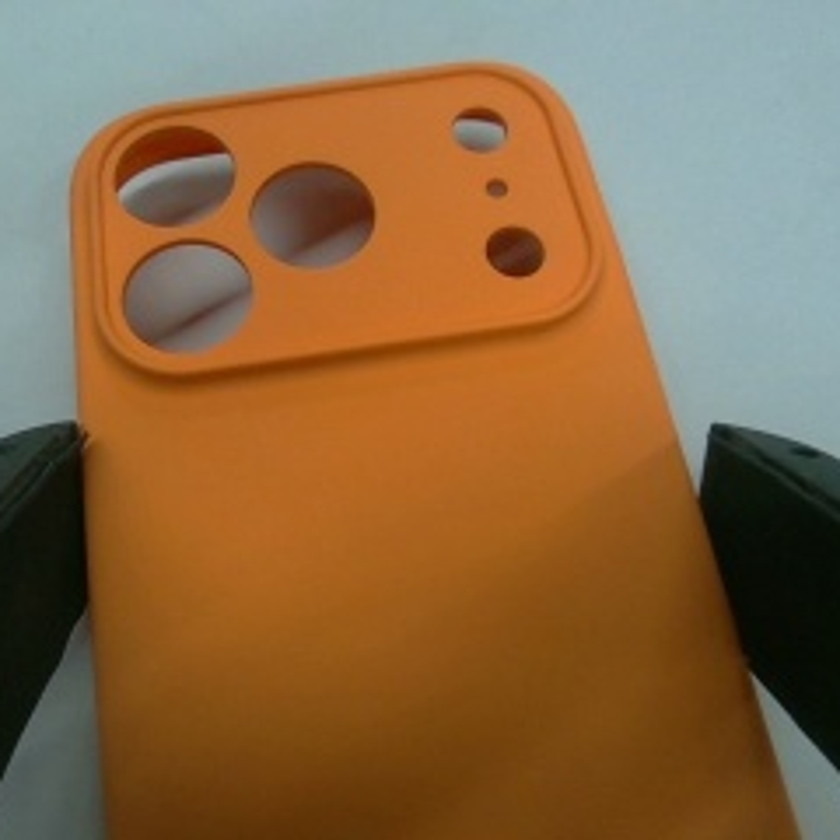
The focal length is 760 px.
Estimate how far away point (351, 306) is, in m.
0.087
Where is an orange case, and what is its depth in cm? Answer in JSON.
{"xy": [418, 656], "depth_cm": 8.2}
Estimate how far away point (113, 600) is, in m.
0.086
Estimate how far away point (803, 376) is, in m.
0.110
